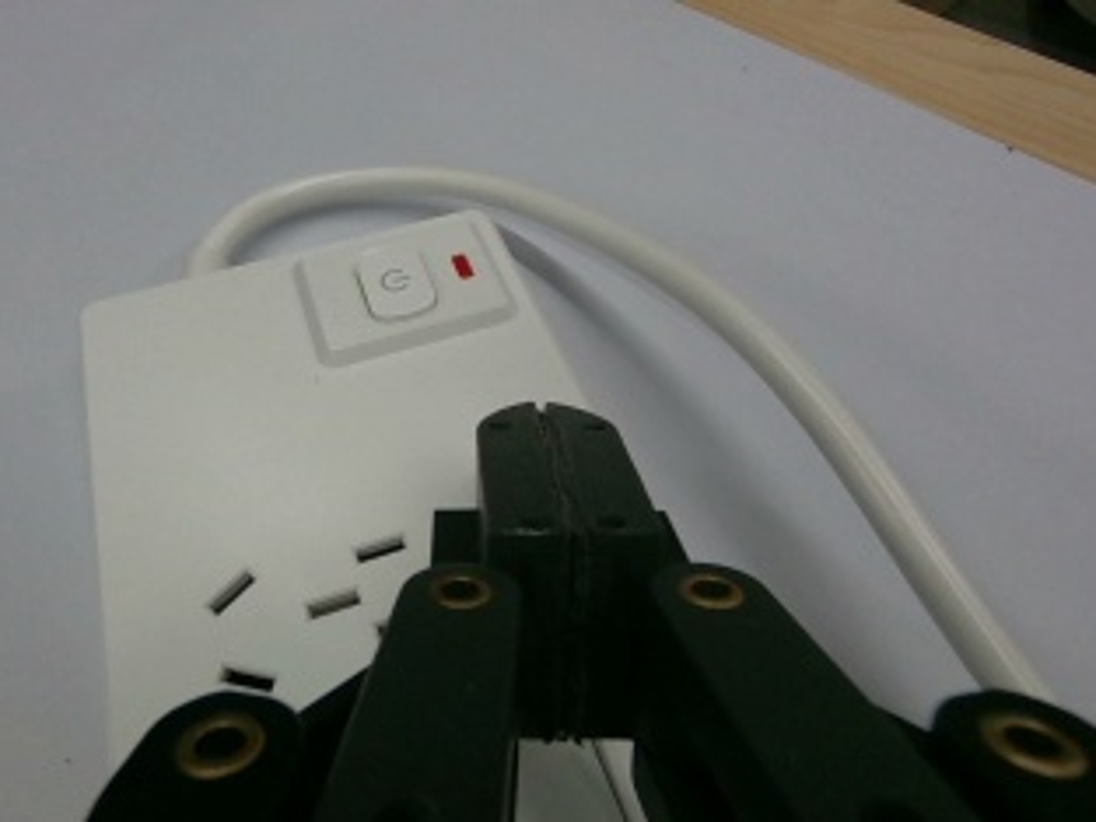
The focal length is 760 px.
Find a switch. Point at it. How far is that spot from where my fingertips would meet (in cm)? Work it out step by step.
Where the fingertips would meet: at (535, 463), depth ≈ 11.2 cm
Switch: at (397, 281), depth ≈ 14.6 cm
Ahead = object depth - fingertip depth = 14.6 - 11.2 = 3.4 cm
Right of the fingertips ≈ -2.4 cm
Down from the fingertips ≈ -3.3 cm
Straight-line distance = √(ahead² + right² + down²) = √(3.4² + (-2.4)² + (-3.3)²) = 5.3 cm
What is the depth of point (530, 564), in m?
0.077
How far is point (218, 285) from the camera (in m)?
0.150
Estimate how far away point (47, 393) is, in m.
0.166
